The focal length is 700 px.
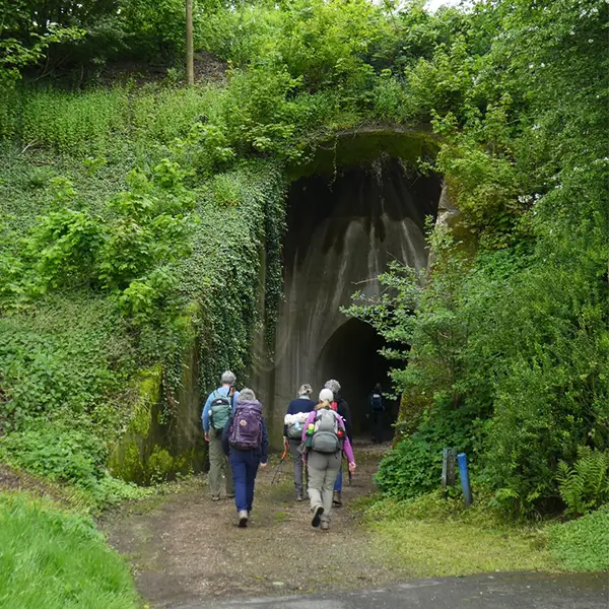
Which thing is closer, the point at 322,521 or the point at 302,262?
the point at 322,521

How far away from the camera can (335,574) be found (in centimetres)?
571

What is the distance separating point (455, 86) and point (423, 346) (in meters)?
8.05

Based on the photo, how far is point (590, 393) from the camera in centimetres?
676

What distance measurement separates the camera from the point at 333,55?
1686cm

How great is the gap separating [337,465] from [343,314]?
10166 mm

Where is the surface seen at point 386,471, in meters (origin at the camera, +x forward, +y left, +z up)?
(9.23, -1.08, -2.21)

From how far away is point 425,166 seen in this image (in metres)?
15.2

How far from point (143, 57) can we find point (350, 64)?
7.54m

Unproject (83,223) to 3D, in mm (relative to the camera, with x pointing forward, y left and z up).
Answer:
(10477, 3315, 1212)

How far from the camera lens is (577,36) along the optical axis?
310 inches

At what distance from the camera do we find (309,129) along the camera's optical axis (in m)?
16.1

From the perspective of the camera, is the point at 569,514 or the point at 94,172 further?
the point at 94,172

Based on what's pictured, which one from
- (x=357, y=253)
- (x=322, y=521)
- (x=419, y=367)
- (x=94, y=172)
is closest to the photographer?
(x=322, y=521)

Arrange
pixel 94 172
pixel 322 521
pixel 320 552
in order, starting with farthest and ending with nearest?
pixel 94 172 > pixel 322 521 > pixel 320 552

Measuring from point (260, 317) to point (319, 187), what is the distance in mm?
4653

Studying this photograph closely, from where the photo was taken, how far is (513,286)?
9016 millimetres

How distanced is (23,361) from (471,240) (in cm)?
788

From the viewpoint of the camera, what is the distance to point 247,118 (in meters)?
15.6

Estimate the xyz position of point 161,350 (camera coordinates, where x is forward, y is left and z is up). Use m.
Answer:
(9.94, 2.03, -0.66)

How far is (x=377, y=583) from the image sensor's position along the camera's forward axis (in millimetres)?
5391

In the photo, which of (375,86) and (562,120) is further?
(375,86)

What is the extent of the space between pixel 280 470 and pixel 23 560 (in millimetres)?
8308
